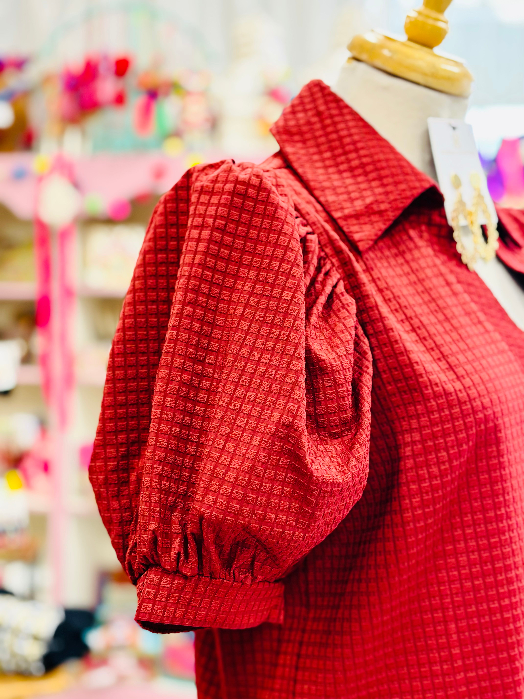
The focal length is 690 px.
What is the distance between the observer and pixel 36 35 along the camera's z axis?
9.92ft

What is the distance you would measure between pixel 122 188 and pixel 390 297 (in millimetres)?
1850

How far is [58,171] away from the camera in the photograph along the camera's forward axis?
2404 mm

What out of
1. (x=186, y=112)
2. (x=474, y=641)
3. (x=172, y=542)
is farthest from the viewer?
(x=186, y=112)

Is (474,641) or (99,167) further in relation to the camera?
(99,167)

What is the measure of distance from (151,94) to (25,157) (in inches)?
19.8

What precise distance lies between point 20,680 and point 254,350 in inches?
81.7

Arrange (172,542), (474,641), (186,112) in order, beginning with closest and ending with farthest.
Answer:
(172,542), (474,641), (186,112)

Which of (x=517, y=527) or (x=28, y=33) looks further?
(x=28, y=33)

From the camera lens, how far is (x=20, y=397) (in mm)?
2938

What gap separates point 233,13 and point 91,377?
1.66 meters

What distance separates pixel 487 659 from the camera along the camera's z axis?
67 cm

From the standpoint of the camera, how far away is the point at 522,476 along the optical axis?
702 mm

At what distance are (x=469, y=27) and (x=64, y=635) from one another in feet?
9.01

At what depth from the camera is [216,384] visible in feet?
1.95

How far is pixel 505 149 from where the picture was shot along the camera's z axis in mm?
2111

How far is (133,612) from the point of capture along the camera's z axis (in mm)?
2506

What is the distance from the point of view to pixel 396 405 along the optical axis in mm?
660

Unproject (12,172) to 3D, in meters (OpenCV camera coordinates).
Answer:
(-0.87, -0.62, 2.42)

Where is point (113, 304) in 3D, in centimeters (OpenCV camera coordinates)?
(-58, -17, 271)

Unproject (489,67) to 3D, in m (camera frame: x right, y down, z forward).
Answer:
(0.92, -1.14, 2.79)

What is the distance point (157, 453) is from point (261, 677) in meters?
0.29

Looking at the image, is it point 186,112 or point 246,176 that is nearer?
point 246,176
